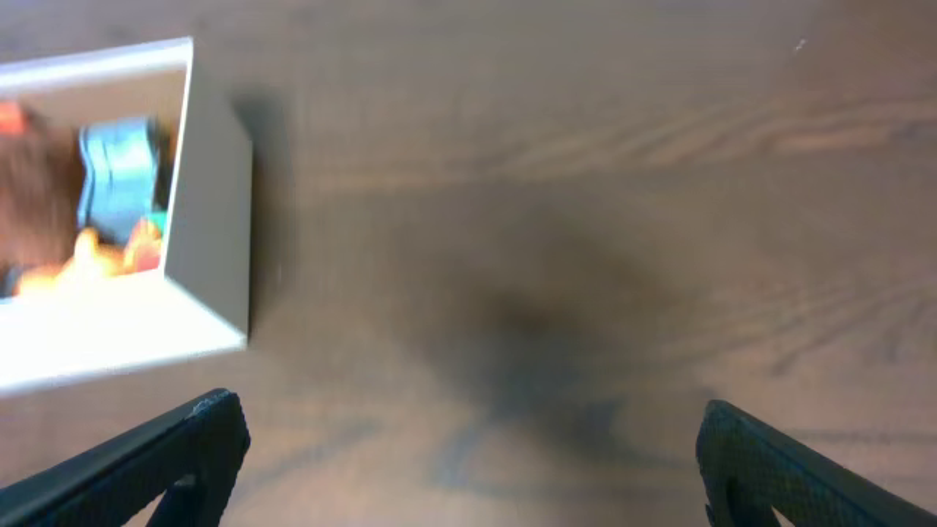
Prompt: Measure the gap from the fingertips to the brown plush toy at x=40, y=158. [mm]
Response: 361 mm

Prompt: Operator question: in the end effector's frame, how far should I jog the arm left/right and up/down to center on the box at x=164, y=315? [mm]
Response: 171 mm to the left; 68 mm down

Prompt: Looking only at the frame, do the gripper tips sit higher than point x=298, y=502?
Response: yes

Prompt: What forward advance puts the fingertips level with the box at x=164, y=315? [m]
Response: 0.158 m

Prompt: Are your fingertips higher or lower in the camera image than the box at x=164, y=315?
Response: lower

